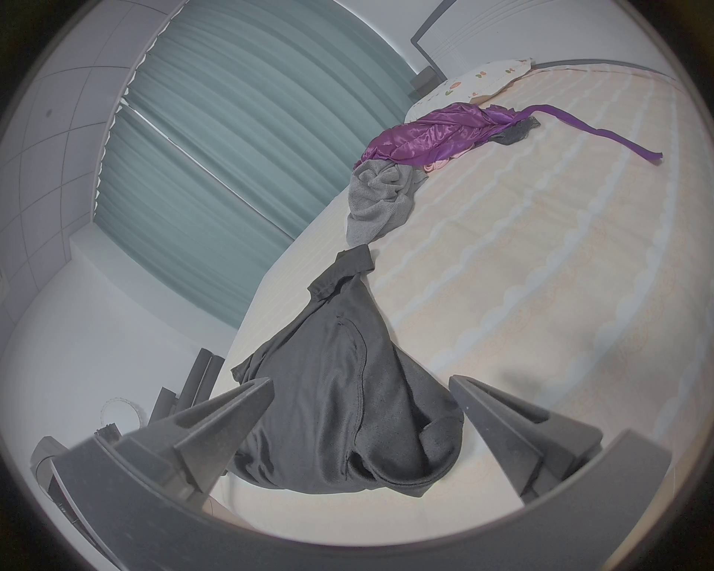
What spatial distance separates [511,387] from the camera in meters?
0.104

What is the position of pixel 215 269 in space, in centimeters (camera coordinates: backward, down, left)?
(-180.9, -18.3, 153.3)

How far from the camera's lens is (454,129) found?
1.052ft

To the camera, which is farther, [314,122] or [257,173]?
[257,173]

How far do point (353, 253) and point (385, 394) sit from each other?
24.2 centimetres

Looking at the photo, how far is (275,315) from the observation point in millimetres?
604

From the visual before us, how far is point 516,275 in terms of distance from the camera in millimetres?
145

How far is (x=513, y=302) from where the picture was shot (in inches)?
5.38

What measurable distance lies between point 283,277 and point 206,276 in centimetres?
168.4

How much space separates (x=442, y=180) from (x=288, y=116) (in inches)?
57.17

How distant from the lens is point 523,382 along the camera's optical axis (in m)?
0.100

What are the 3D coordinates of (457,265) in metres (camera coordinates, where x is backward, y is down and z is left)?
(-0.205, -0.024, -0.115)

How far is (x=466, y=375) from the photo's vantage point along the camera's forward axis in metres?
0.135

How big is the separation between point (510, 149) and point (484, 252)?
0.241m

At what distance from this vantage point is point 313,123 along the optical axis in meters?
1.149

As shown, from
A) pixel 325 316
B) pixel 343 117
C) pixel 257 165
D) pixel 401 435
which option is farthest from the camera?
pixel 257 165

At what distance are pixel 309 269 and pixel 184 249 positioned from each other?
1998 millimetres

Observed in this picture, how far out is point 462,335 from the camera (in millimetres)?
158

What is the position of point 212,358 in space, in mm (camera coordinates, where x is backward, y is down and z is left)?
(-1948, 889, 1770)

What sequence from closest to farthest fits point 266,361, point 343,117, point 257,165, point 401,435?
point 401,435 → point 266,361 → point 343,117 → point 257,165

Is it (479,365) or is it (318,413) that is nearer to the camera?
(479,365)

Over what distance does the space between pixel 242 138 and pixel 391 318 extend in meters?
1.752
